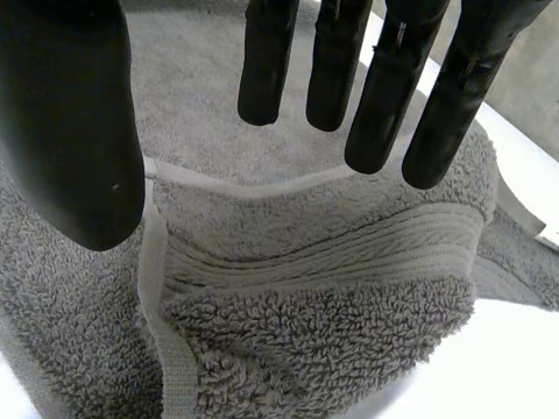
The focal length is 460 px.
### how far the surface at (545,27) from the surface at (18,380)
Approximately 700 mm.

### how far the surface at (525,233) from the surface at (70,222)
Approximately 293 mm.

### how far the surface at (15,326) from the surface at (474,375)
Approximately 195 mm.

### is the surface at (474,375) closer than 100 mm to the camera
No.

